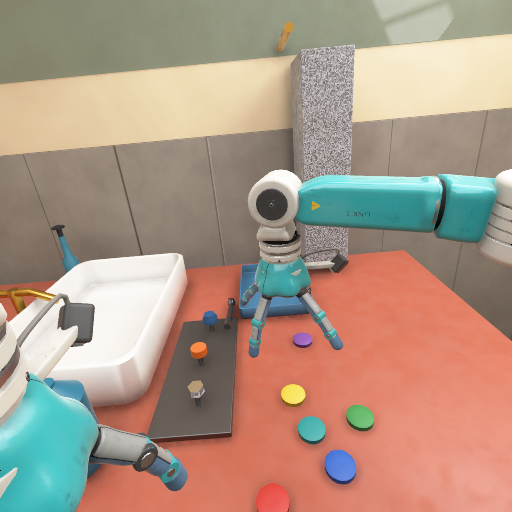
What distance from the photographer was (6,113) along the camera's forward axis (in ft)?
3.16

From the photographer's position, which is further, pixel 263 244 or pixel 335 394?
pixel 335 394

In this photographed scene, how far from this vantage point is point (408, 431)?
19.26 inches

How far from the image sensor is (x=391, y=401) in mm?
542

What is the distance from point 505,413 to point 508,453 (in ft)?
0.25

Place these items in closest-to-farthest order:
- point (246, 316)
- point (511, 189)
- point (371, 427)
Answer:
point (511, 189)
point (371, 427)
point (246, 316)

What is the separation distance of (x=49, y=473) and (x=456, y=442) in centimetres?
55.3

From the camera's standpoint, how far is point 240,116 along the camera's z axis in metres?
0.98

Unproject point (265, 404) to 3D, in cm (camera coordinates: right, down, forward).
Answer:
(1.7, 26.7, 55.8)

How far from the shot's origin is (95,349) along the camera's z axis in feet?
2.37

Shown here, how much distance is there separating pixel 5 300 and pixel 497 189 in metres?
1.29

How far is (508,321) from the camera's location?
1.32 meters

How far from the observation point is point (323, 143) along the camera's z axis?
0.83 metres

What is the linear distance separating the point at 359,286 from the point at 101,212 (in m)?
0.90

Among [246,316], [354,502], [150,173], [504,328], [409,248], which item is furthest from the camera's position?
[504,328]

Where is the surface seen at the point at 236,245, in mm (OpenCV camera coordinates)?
(-73, -39, 1155)

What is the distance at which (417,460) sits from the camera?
448 mm

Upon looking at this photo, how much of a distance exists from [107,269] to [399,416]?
89.7 cm

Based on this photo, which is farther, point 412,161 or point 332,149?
point 412,161

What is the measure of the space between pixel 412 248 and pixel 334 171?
53.3cm

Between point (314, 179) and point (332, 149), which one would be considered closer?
point (314, 179)

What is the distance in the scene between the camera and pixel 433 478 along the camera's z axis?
42.5 centimetres

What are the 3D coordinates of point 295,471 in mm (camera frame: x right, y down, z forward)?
(57, 312, 449)
